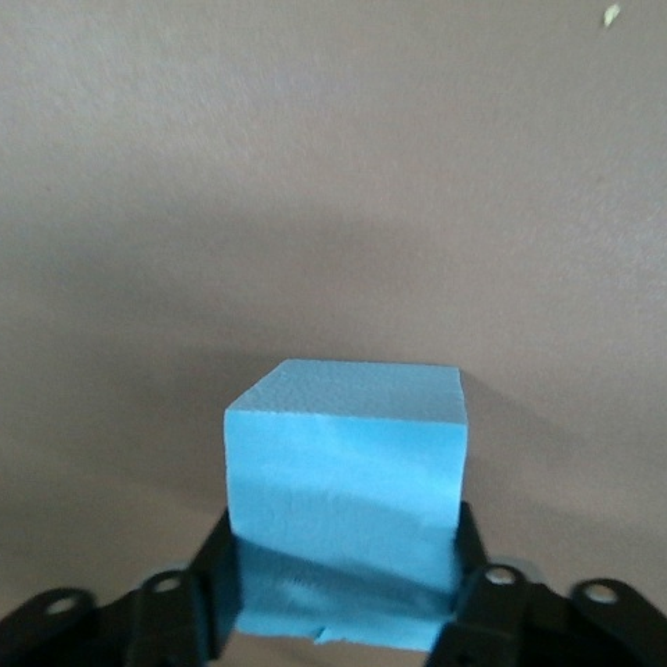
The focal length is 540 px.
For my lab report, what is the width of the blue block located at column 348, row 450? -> About 0.057 metres.
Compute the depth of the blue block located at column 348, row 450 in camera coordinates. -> About 0.131 metres.
